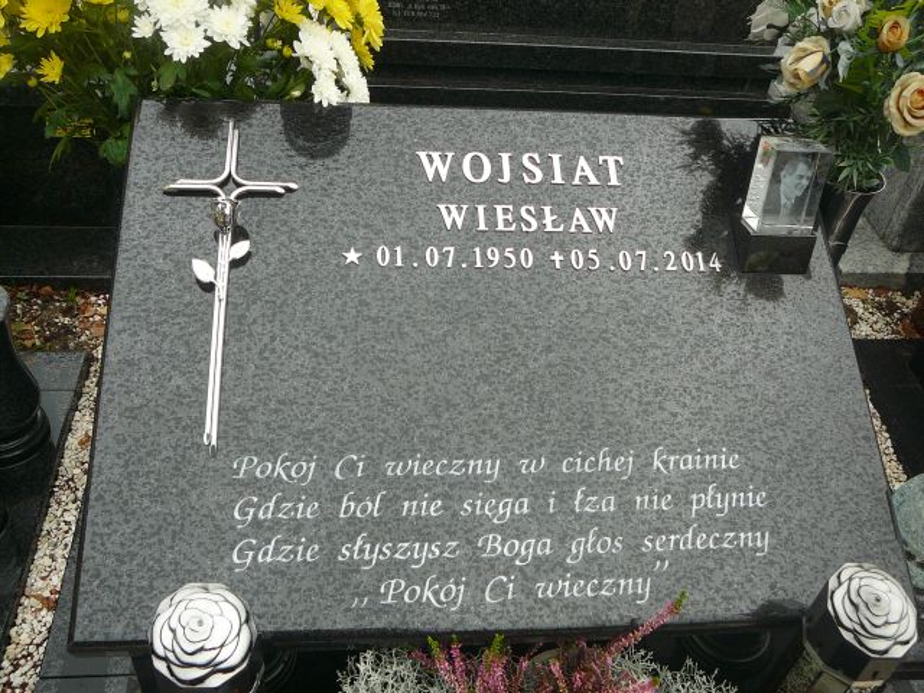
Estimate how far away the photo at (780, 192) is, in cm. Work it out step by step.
Edge pixels: (797, 137), (774, 235)
Actual size ≈ 11.6 cm
Size in the image = sqrt((797 - 774)^2 + (235 - 137)^2) = 101 px
Focal length ≈ 930 px
Depth = focal length * actual size / size in the image = 930 * 11.6 / 101 = 106.8 cm
